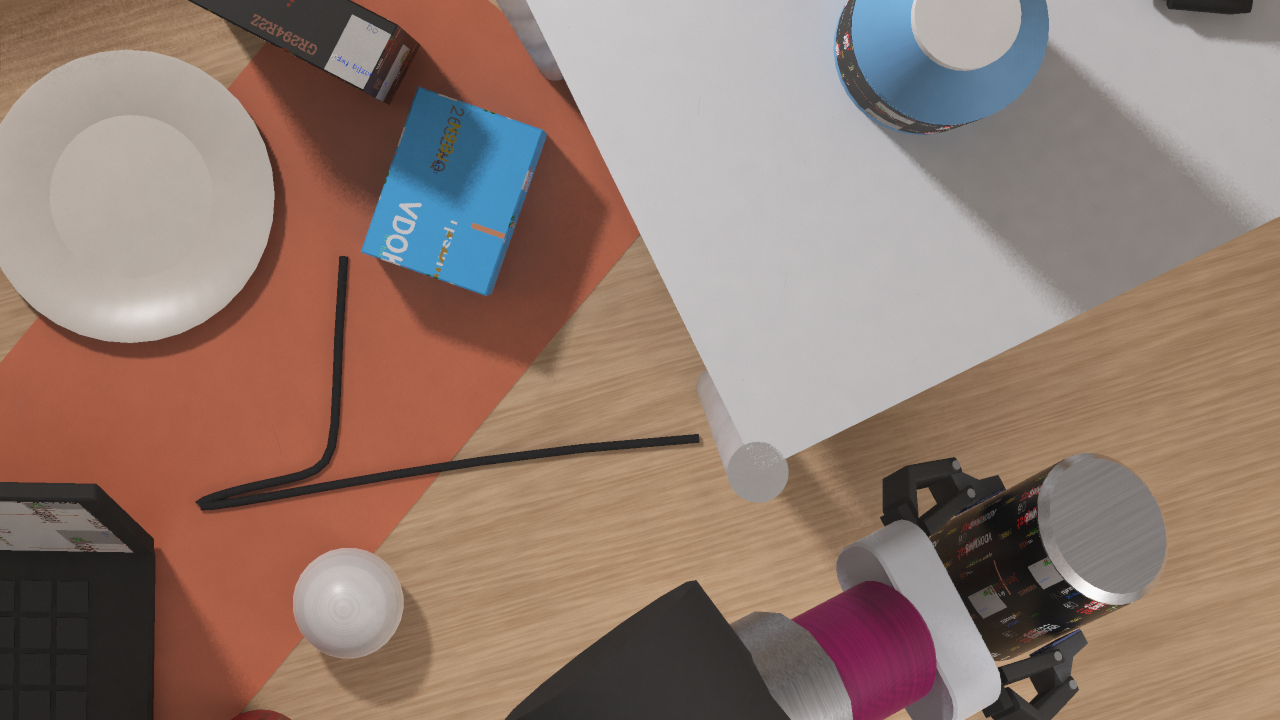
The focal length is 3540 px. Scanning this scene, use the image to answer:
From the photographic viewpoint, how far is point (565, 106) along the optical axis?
6.031 ft

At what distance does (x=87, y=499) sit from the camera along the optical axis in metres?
1.64

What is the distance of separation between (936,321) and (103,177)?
77.6 centimetres

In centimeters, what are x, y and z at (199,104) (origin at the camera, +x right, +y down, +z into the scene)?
(-22.7, -13.2, 182.7)

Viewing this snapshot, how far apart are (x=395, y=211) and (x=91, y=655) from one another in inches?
11.32

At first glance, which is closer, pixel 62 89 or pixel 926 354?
pixel 926 354

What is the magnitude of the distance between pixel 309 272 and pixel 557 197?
0.442 feet

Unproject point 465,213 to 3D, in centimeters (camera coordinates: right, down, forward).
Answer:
(-8.7, -7.3, 176.7)

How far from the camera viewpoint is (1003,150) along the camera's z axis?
115.9 cm

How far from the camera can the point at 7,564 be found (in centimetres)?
183.4

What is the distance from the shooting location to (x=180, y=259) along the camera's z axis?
1837 millimetres

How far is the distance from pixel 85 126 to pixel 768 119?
75.3 centimetres

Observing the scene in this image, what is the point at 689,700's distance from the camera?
151.2cm

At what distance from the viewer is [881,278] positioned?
116.0 cm

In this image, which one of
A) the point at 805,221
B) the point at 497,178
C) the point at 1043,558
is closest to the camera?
the point at 805,221

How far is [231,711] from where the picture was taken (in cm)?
184.9

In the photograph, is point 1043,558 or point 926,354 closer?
point 926,354

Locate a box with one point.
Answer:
[454,191]
